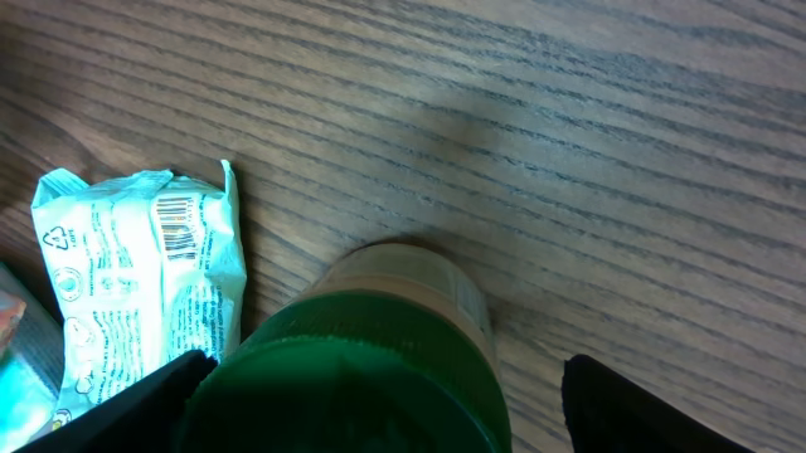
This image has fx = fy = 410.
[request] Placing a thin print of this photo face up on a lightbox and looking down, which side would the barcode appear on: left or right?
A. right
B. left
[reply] B
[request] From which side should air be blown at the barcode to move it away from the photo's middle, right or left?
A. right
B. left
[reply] A
